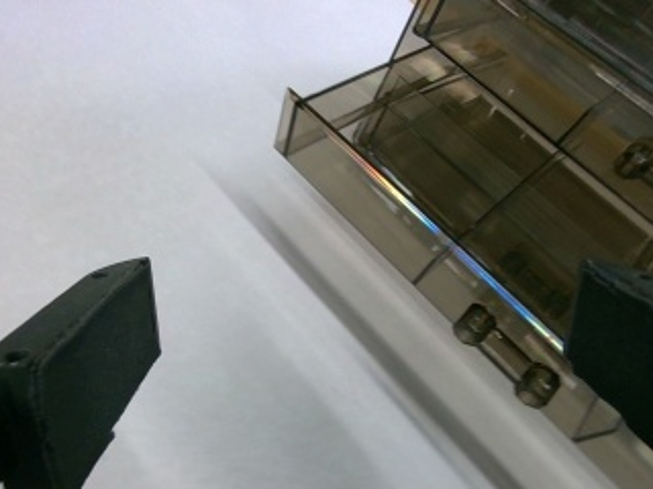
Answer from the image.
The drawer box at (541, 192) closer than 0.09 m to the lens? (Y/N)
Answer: N.
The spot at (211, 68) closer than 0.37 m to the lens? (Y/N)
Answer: Y.
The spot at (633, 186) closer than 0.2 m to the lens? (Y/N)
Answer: Y.
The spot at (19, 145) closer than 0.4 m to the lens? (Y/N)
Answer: Y.
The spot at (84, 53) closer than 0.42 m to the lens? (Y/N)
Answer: Y.
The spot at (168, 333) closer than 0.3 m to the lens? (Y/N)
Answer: Y.
